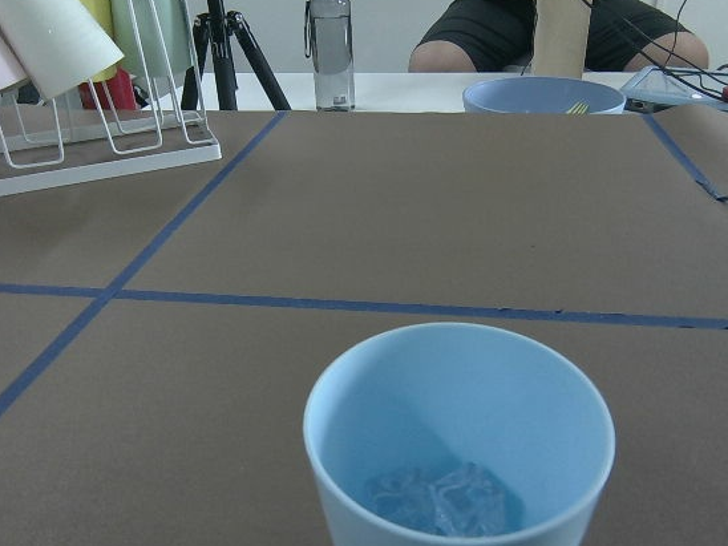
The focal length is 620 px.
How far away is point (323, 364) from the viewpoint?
31.2 cm

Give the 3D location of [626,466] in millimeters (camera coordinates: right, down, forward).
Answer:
(106, 78, 245)

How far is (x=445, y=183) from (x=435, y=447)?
34.1 centimetres

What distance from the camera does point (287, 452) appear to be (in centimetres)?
26.1

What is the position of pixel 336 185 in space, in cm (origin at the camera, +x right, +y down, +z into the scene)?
(-2.3, -7.3, 51.7)

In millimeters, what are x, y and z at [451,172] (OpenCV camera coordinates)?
(75, -87, 534)

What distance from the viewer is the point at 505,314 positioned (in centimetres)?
34.4

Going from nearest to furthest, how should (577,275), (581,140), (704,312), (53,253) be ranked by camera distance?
(704,312) < (577,275) < (53,253) < (581,140)

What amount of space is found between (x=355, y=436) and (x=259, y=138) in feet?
1.632

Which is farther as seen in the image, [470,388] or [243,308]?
[243,308]

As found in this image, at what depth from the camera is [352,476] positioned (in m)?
0.189

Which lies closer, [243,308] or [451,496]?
[451,496]

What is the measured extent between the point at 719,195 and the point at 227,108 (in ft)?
1.960

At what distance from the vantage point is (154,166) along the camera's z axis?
56.3 centimetres

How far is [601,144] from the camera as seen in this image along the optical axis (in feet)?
1.905

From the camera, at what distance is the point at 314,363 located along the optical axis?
0.312 meters

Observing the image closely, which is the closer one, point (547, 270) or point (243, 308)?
point (243, 308)

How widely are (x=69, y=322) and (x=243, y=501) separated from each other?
0.178 m

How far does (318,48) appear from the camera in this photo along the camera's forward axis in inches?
39.78

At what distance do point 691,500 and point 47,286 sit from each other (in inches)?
14.53

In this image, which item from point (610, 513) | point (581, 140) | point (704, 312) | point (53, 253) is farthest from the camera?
point (581, 140)

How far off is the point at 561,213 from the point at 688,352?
0.561ft

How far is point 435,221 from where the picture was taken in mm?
451
